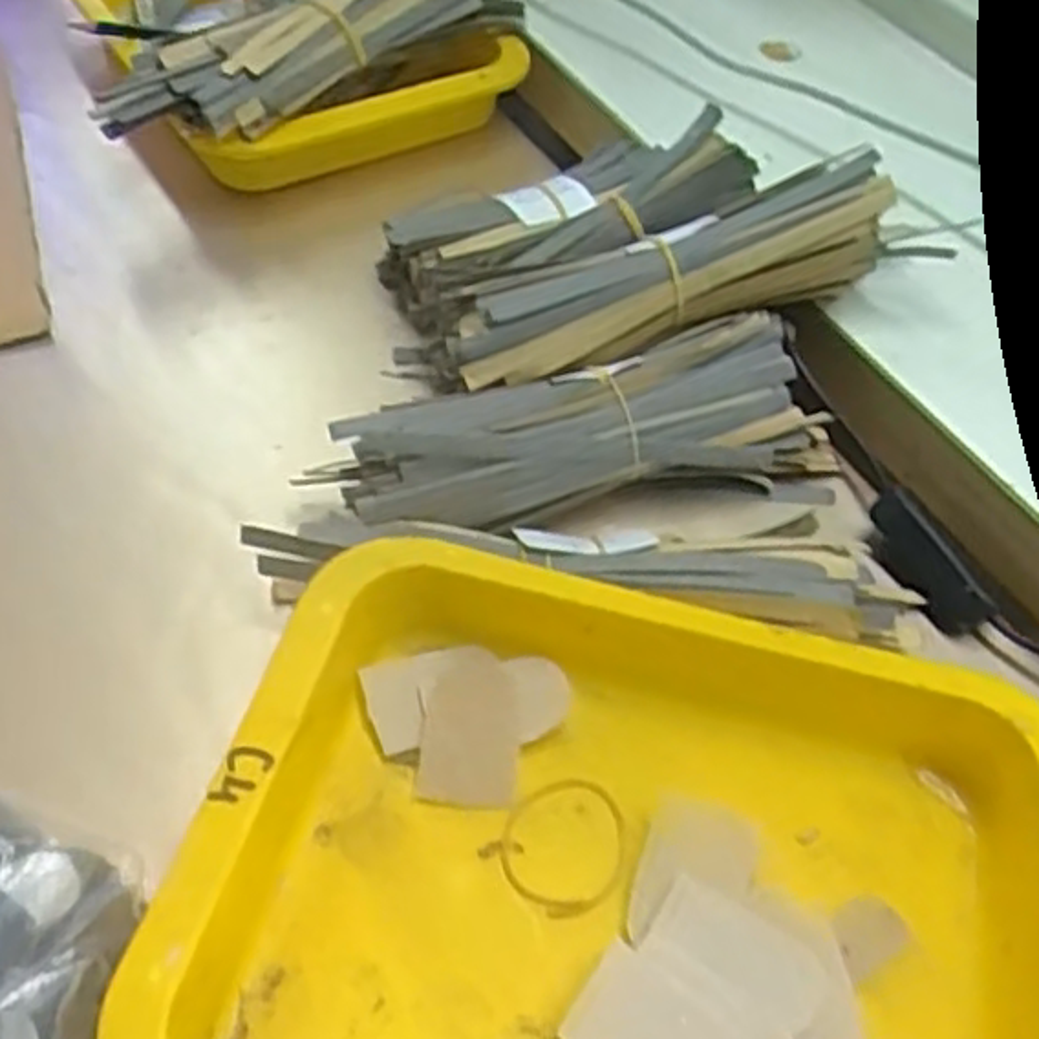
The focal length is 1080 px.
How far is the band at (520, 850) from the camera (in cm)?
35.1
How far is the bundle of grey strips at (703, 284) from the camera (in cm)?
45.3
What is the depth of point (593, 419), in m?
0.412
